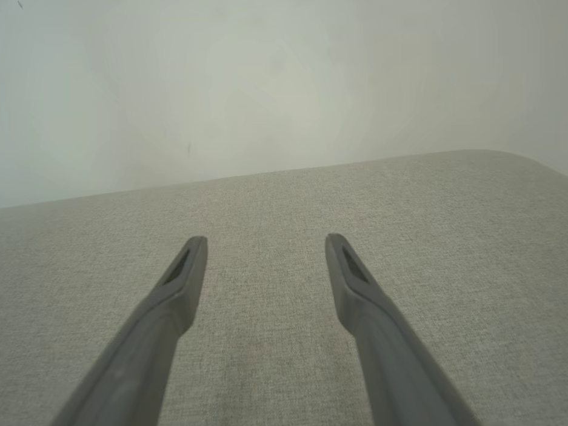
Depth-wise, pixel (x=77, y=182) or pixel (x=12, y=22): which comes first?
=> Pretty sure it's pixel (x=12, y=22).
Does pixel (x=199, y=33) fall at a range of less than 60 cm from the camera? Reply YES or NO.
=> YES
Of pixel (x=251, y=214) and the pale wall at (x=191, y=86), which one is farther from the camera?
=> The farther one is the pale wall at (x=191, y=86).
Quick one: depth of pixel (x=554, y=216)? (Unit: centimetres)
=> Roughly 26.0 cm.
